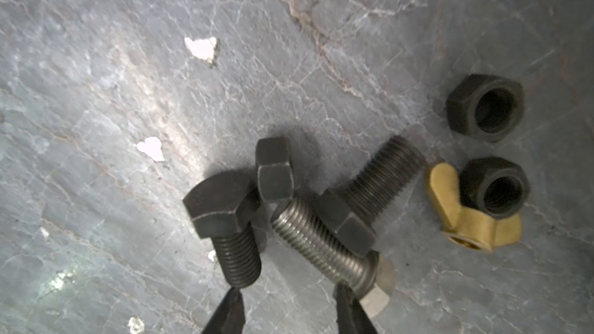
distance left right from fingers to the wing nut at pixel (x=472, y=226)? Right: 6.6 centimeters.
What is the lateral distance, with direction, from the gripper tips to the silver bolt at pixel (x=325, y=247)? Right: 1.1 centimeters.
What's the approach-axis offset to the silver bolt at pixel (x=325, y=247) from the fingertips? 1.4 centimeters.
